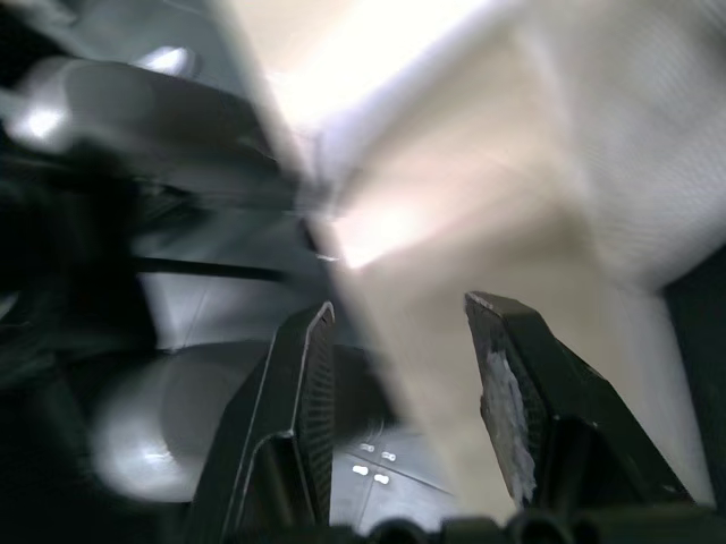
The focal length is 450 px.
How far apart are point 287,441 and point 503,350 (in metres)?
0.040

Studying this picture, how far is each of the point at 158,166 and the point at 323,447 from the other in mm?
357

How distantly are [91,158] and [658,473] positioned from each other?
15.31 inches

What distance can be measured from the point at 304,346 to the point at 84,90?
0.336 meters

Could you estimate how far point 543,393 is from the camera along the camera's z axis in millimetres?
66

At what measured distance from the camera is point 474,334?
0.097 meters

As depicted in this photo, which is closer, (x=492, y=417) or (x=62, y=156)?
(x=492, y=417)

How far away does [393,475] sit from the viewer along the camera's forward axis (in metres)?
0.744

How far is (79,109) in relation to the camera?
312 millimetres

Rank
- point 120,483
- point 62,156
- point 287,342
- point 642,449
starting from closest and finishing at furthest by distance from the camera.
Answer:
point 642,449, point 287,342, point 120,483, point 62,156

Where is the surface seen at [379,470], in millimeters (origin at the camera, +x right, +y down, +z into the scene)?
(22, 322, 727)

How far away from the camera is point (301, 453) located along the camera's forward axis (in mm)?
65

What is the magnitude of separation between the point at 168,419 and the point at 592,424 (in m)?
0.248

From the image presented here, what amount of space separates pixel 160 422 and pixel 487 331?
229 millimetres

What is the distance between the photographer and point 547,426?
0.064m

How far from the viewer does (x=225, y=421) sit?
68 mm

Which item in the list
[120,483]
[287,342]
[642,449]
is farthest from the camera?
[120,483]

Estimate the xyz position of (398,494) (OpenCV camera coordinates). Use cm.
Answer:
(5.4, 36.3, 72.9)

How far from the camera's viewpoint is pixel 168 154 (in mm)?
362

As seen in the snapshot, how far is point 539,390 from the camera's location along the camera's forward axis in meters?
0.067

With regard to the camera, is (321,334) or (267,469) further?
(321,334)

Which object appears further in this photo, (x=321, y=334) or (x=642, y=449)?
(x=321, y=334)

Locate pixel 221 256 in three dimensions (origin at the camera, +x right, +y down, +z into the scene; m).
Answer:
(-0.278, -0.036, 0.851)
